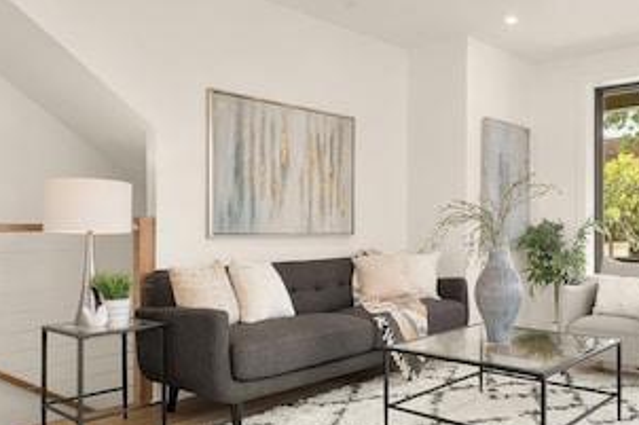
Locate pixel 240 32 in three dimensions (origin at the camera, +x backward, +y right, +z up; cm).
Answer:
(-431, -47, 117)

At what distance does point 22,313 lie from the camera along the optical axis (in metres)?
4.56

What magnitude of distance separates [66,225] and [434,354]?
5.96ft

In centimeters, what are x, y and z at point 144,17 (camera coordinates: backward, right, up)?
(-390, -95, 111)

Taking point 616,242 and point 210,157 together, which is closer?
point 210,157

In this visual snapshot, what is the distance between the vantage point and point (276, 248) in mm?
4464

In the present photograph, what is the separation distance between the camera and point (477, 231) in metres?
4.93

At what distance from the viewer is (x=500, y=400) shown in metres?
3.31

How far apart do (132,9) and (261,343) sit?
6.70 ft

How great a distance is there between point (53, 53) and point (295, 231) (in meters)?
1.75

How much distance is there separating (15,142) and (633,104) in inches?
191

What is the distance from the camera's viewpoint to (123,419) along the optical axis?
3.54m

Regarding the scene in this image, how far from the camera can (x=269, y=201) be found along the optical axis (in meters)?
4.39

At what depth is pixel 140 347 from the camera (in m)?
3.64

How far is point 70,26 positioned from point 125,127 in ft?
2.14

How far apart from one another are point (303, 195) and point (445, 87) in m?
1.51

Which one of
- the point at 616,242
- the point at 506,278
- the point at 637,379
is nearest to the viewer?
the point at 506,278

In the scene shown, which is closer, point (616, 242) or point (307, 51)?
point (307, 51)

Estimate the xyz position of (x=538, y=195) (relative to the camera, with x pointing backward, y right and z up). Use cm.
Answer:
(-542, 200, 15)

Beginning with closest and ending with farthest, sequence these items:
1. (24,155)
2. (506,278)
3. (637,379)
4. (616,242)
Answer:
(506,278), (637,379), (24,155), (616,242)

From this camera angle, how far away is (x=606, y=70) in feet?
16.4

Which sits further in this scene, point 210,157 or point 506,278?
point 210,157

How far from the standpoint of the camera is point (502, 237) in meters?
5.02
